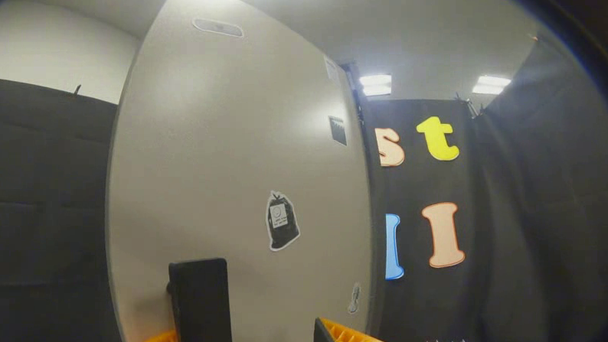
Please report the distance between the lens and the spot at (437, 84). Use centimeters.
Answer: About 245.9cm.
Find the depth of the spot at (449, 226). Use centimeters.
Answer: About 89.0cm.
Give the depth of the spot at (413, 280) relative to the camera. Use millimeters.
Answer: About 850mm.
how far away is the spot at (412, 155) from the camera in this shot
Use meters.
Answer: About 1.059m.
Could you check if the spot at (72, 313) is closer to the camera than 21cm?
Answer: No.
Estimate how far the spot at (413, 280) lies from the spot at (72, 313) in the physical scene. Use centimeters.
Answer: About 144.3cm.
